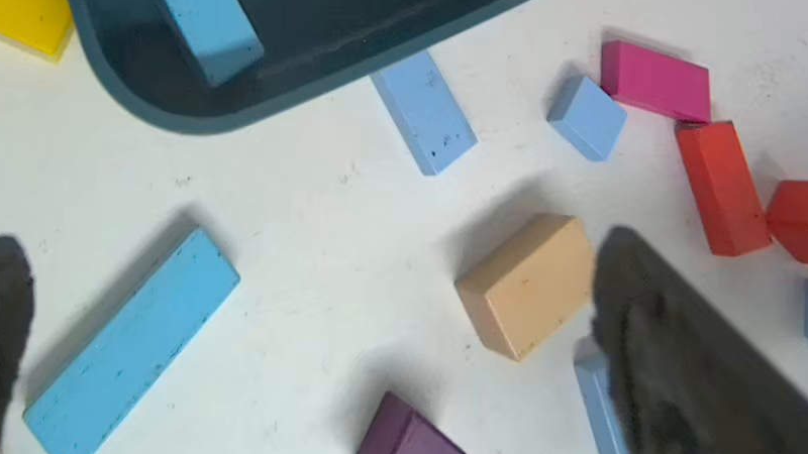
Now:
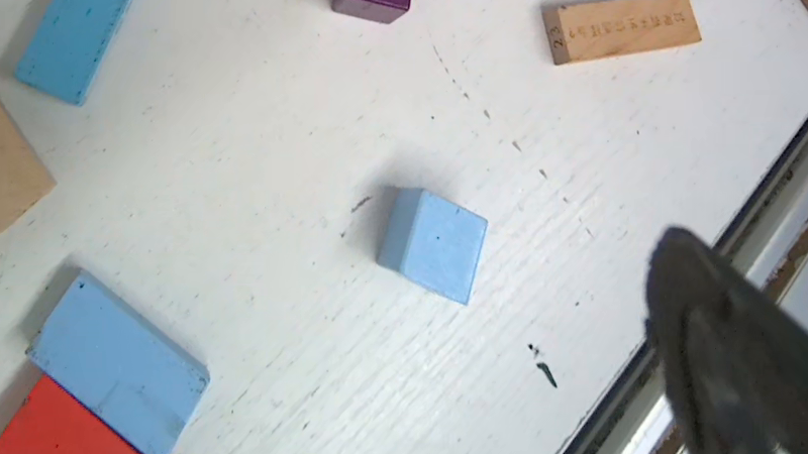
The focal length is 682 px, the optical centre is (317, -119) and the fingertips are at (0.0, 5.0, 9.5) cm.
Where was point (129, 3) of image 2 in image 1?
[160, 378]
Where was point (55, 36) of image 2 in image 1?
[77, 387]
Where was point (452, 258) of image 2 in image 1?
out of view
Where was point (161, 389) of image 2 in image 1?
out of view
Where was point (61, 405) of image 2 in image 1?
out of view
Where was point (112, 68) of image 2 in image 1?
[116, 448]
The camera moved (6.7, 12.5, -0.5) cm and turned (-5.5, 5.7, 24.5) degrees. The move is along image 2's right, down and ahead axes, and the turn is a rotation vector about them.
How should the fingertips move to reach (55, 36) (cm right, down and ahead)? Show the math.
In image 1: (77, 387)
Lens distortion: small
With the camera's turn undone = (77, 387) rotated by (5.5, -5.7, -24.5) degrees = (231, 367)
Disparity in y = 367 - 36 = 331 px
Pixels from centre = 367 - (-119) = 486 px
Depth = (focal length * move down - pixels from centre * move ahead) / disparity = (682 * 12.5 - 486 * (-0.5)) / 331 = (8525 - (-243)) / 331 = 8768 / 331 = 26.5 cm
Right of the camera ≈ -10.2 cm
Down from the camera ≈ 5.6 cm
From the fingertips = (right, down, depth) - fingertips = (-10.2, 5.6, 26.5) - (0.0, 5.0, 9.5) = (-10.2, 0.6, 17.0) cm
Between the fingers? no
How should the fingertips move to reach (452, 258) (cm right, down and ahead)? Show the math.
In image 1: out of view, so can't triangulate
Depth by eye ≈ 26.1 cm
Right of the camera ≈ 5.2 cm
Down from the camera ≈ 13.5 cm
From the fingertips = (right, down, depth) - fingertips = (5.2, 13.5, 26.1) - (0.0, 5.0, 9.5) = (5.2, 8.5, 16.6) cm
Between the fingers? no
